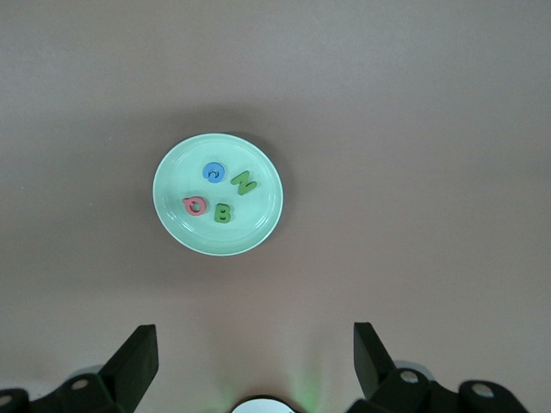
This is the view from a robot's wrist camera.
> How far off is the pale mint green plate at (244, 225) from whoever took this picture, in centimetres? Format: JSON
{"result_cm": 54.9}
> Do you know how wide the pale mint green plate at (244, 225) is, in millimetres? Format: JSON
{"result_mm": 197}
